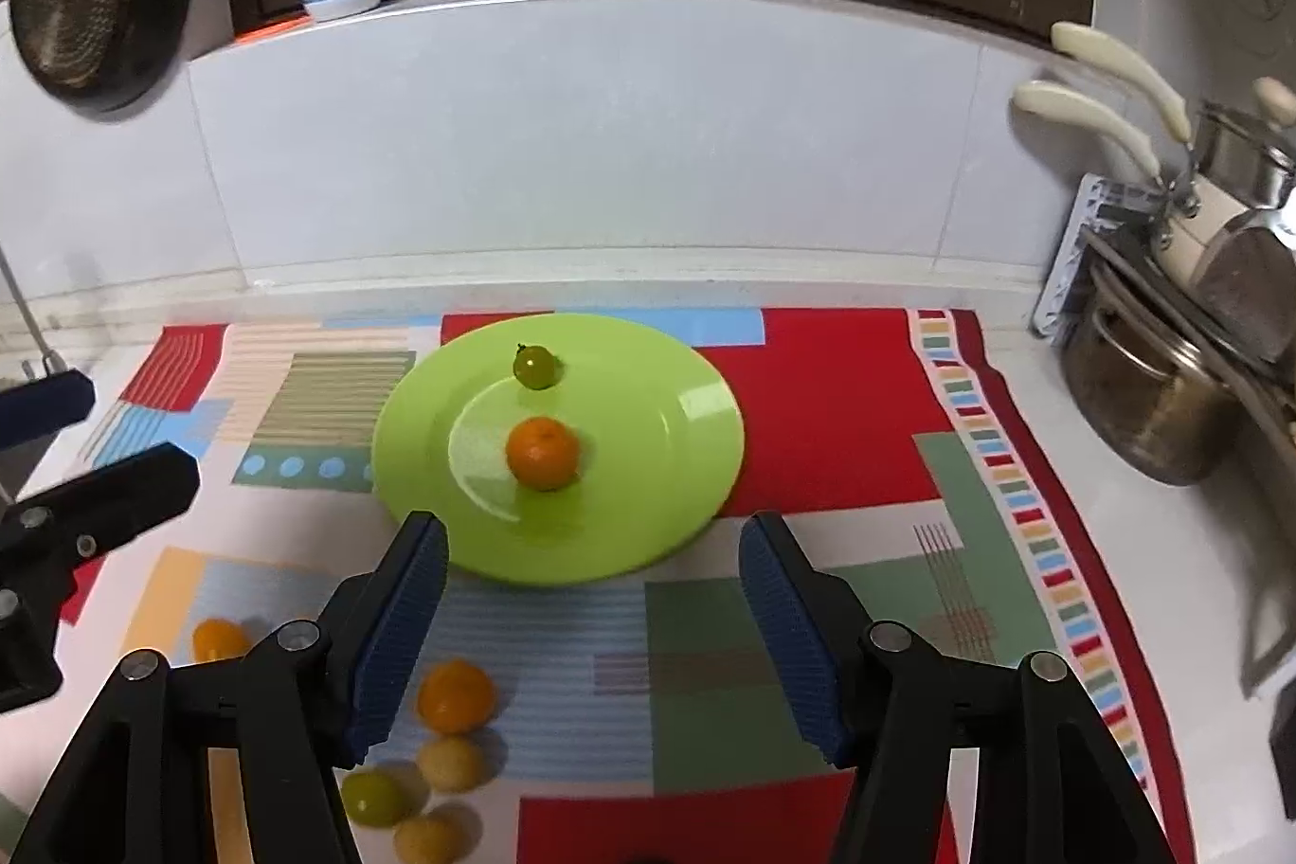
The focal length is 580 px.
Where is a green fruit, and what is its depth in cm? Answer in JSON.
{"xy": [534, 368], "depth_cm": 36.9}
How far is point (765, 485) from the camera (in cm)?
31.8
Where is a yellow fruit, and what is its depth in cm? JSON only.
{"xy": [450, 762], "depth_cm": 18.2}
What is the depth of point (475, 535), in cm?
28.3
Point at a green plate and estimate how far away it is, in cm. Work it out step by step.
Pixel: (656, 420)
Endpoints: (372, 449), (743, 449)
Size in the image = 743 − 372 = 371 px
True size ≈ 21.2 cm
Depth = focal length × true size / size in the image = 580 × 21.2 / 371 = 33.1 cm
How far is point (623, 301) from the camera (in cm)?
42.7
